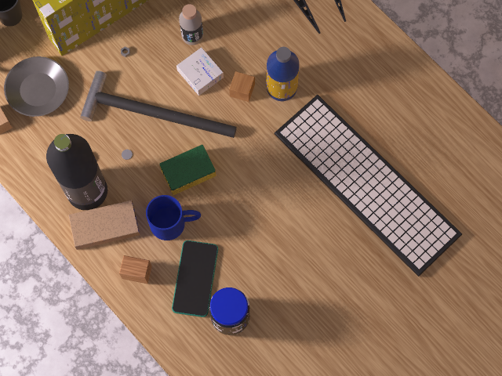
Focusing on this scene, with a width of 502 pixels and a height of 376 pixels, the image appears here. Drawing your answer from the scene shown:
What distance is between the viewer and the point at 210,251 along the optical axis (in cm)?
228.7

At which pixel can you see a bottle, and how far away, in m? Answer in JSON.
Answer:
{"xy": [77, 171], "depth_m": 2.098}

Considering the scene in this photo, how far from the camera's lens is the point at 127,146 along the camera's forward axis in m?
2.367

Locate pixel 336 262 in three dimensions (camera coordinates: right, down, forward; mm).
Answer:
(178, 156, 2287)

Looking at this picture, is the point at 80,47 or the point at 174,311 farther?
the point at 80,47

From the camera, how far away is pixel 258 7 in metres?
2.464

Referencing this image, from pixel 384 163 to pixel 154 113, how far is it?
50.5 centimetres

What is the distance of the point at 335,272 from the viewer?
228.1 cm

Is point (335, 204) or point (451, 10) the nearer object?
point (335, 204)

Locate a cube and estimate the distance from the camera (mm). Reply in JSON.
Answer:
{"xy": [241, 86], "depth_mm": 2360}

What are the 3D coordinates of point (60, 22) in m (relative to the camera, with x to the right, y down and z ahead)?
(-0.400, -0.349, 2.303)

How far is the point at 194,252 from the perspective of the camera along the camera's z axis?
2287mm

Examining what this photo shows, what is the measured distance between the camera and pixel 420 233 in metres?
2.290

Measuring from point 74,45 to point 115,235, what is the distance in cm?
45.4

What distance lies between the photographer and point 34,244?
9.598 feet

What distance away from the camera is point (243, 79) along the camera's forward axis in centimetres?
236.5

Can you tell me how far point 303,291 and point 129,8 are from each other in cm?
74.5

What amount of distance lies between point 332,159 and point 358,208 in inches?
4.85

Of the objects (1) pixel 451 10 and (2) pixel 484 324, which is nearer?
(2) pixel 484 324
